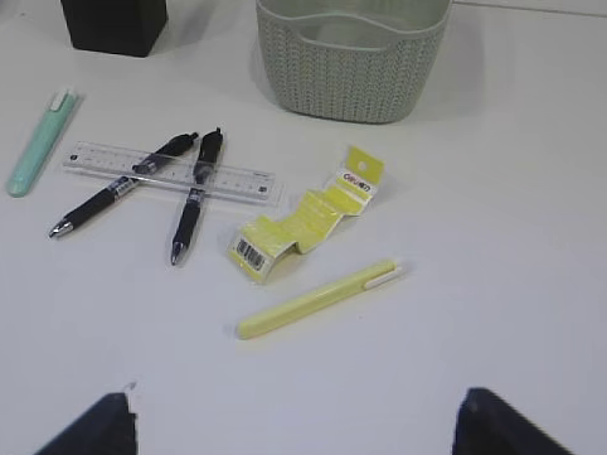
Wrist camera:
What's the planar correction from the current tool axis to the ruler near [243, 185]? 3.0 cm to the left and 5.5 cm down
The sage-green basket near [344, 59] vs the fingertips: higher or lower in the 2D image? higher
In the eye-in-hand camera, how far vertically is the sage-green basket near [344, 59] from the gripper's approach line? 2.9 cm up
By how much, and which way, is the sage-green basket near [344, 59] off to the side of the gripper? 4.7 cm to the right
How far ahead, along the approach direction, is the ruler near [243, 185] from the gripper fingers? 35.1 cm
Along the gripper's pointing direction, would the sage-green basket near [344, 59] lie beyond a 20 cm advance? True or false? true
